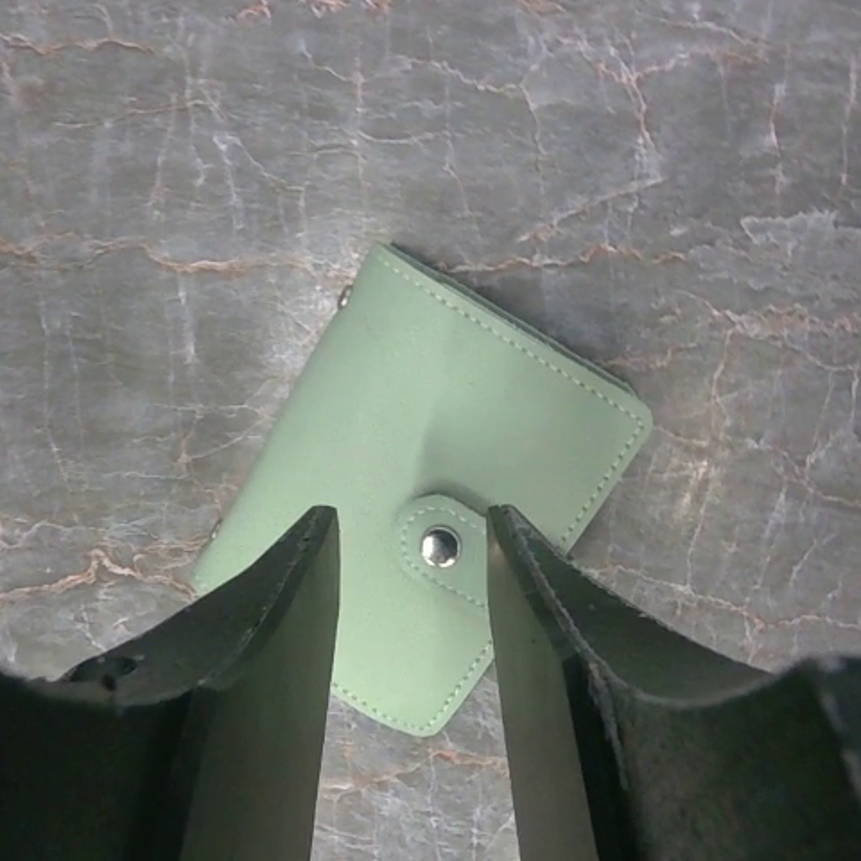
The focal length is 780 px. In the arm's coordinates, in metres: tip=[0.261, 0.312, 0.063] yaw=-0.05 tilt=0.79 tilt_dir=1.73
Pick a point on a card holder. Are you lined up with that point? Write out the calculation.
Card holder: at (447, 420)
Going straight down, the gripper lands at: (447, 485)
Gap right in the image ≈ 0.000 m
Gap up in the image ≈ 0.016 m
Image right, in the arm's axes = (cos(yaw), sin(yaw)) = (cos(-0.05), sin(-0.05)) = (0.999, -0.050)
Image up, in the arm's axes = (-sin(yaw), cos(yaw)) = (0.050, 0.999)
Move = gap right × image right + gap up × image up = 0.000 × (0.999, -0.050) + 0.016 × (0.050, 0.999) = (0.001, 0.016) m
Target = tip + move = (0.261, 0.312) + (0.001, 0.016) = (0.262, 0.328) m
Length of the move = √(0.001² + 0.016²) = 0.016 m
Lined up (within 0.02 m)? 0.016 < 0.02, so yes
